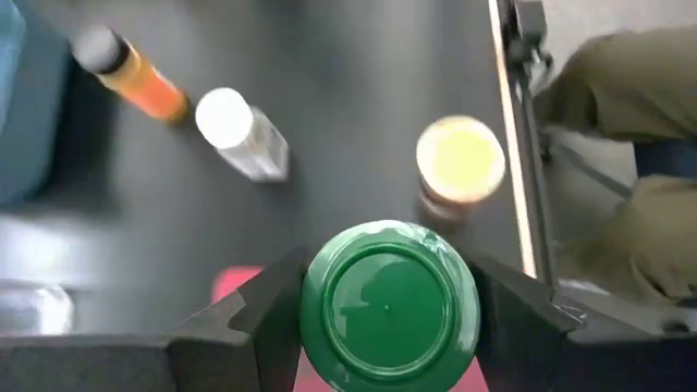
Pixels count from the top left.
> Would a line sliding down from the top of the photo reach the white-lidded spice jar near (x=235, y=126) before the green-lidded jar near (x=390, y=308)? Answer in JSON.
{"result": "yes"}
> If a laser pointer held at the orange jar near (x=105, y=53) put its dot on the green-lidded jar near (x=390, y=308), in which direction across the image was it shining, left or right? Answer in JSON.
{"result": "right"}
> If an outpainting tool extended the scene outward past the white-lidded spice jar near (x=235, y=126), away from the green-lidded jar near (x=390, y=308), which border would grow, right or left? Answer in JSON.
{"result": "left"}
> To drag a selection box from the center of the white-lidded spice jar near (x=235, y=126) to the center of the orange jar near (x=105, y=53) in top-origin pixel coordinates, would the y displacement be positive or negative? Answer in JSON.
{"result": "negative"}
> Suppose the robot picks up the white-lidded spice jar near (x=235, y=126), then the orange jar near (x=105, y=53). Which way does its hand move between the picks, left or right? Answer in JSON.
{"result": "left"}
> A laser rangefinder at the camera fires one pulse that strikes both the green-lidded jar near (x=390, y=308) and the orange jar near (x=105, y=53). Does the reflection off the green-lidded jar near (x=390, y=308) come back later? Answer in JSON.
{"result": "no"}
